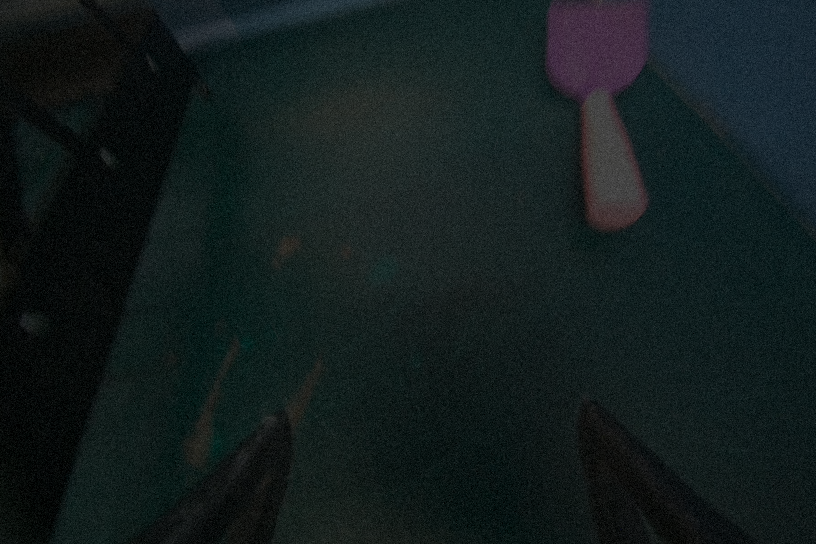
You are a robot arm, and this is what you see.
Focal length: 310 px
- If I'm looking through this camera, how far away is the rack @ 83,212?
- About 15.2 cm
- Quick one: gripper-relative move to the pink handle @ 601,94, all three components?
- Right by 12.1 cm / up by 8.2 cm / forward by 16.5 cm
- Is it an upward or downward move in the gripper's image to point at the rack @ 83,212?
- Up
